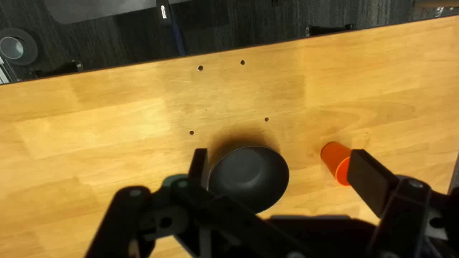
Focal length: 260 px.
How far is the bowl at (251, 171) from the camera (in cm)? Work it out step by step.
Actual size: about 16.0 cm
Opposite edges: (220, 160), (284, 191)
Size in the image = sqrt((284 - 220)^2 + (191 - 160)^2) = 71 px
Distance from the camera = focal length * actual size / size in the image = 260 * 16.0 / 71 = 58.6 cm
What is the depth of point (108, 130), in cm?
51.5
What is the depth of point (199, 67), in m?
0.494
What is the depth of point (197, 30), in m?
1.260
